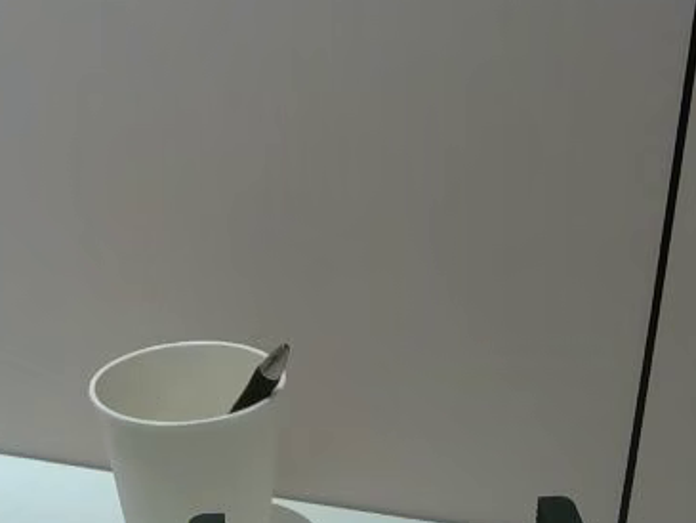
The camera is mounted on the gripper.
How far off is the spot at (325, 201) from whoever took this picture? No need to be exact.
39 cm
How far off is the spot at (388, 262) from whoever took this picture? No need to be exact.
39 cm
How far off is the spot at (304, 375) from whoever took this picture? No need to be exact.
42 cm
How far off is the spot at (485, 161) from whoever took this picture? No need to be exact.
37 cm
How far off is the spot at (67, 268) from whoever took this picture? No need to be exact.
44 cm
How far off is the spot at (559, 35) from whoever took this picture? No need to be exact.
34 cm
